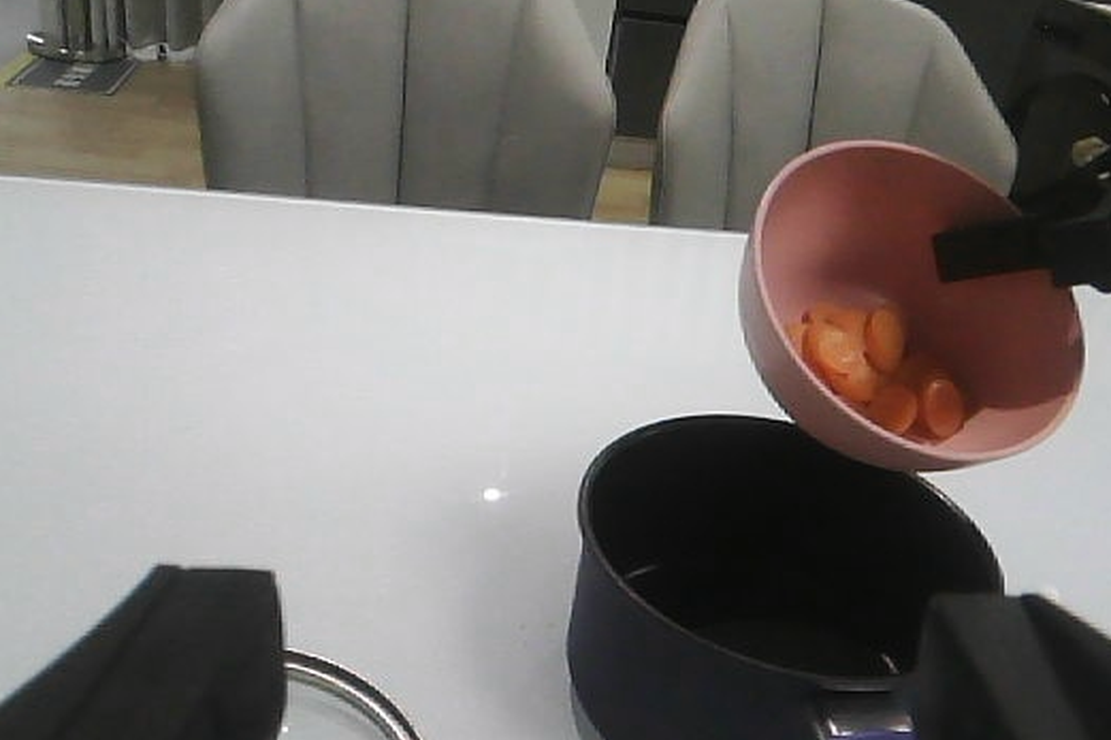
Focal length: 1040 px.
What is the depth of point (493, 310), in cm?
74.8
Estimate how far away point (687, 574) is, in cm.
50.9
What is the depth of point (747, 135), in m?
1.348
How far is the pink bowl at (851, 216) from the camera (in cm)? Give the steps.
Physical span ~ 12.9 cm
Opposite edges: (741, 306), (1073, 306)
Span in the image = 1073 - 741 = 332 px
Depth = focal length * physical span / span in the image = 1040 * 12.9 / 332 = 40.4 cm
